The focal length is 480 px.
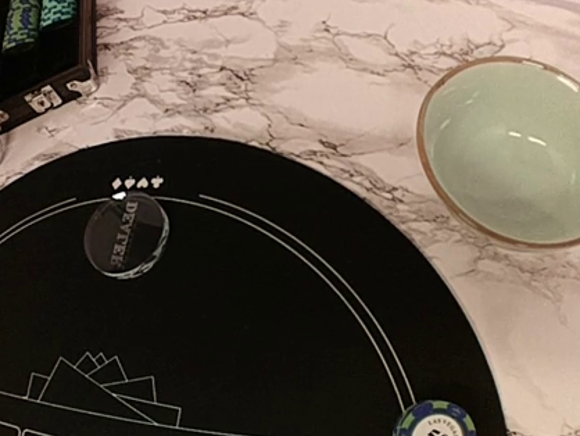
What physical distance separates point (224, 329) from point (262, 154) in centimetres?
12.0

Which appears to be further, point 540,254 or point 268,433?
point 540,254

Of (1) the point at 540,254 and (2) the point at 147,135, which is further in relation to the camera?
(2) the point at 147,135

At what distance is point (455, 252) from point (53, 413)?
26.9cm

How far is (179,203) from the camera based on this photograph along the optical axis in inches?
12.37

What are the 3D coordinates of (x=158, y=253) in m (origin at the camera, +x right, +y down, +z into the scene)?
(-0.083, 0.022, 0.297)

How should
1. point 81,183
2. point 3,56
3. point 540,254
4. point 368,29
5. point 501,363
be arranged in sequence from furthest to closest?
point 3,56, point 368,29, point 81,183, point 540,254, point 501,363

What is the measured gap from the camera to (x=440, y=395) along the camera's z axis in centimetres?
23.7

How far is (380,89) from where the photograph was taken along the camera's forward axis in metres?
0.33

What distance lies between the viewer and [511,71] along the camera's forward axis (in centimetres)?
25.2

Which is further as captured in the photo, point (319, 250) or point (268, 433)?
point (319, 250)

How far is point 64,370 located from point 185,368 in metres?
0.09

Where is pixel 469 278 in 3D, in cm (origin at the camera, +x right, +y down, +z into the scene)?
(10.5, 3.4, 26.5)

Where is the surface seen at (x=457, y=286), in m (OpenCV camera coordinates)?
(0.097, 0.039, 0.264)

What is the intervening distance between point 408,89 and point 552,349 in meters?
0.20

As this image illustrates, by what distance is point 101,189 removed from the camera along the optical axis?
0.33 meters

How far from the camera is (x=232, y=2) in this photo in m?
0.41

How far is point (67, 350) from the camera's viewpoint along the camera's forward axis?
27.9 centimetres

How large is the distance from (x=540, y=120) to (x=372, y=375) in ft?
0.58

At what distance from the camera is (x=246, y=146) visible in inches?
12.83

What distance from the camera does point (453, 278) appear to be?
26.7cm

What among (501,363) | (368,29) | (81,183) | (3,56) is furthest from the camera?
(3,56)

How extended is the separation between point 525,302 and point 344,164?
0.14m
